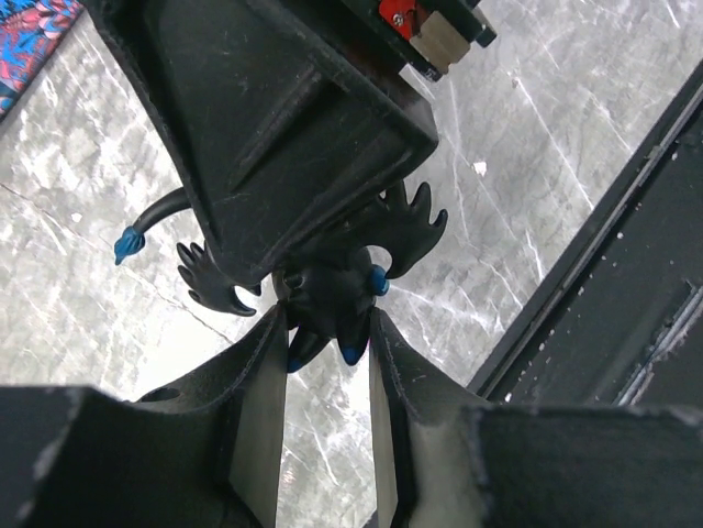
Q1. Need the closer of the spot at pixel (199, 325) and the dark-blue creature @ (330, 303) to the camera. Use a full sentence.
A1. Measured from the camera, the closer of the spot at pixel (199, 325) and the dark-blue creature @ (330, 303) is the dark-blue creature @ (330, 303).

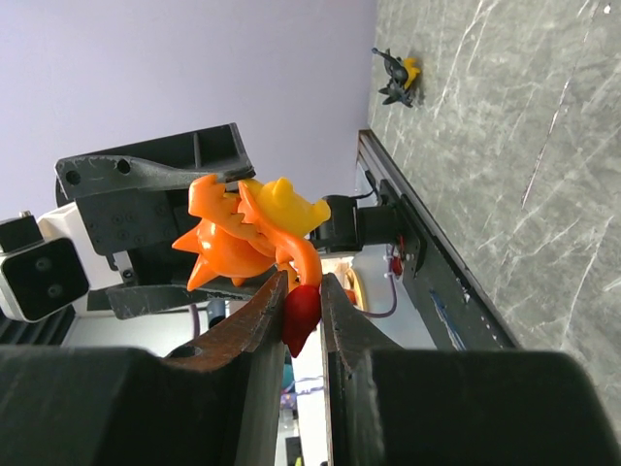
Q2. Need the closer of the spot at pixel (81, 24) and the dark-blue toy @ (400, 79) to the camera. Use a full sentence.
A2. Measured from the camera, the closer of the spot at pixel (81, 24) and the dark-blue toy @ (400, 79) is the dark-blue toy @ (400, 79).

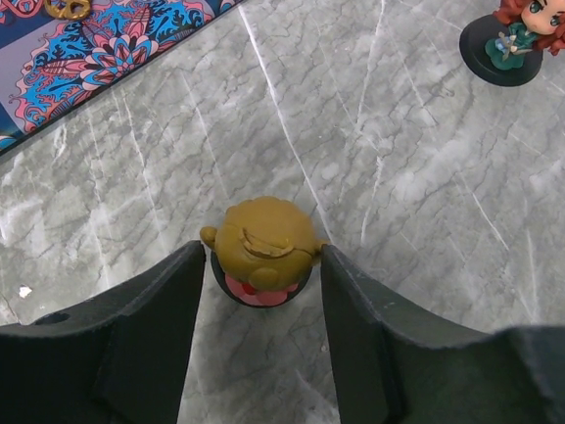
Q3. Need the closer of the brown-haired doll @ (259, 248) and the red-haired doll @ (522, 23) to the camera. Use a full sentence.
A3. Measured from the camera, the closer of the brown-haired doll @ (259, 248) and the red-haired doll @ (522, 23) is the brown-haired doll.

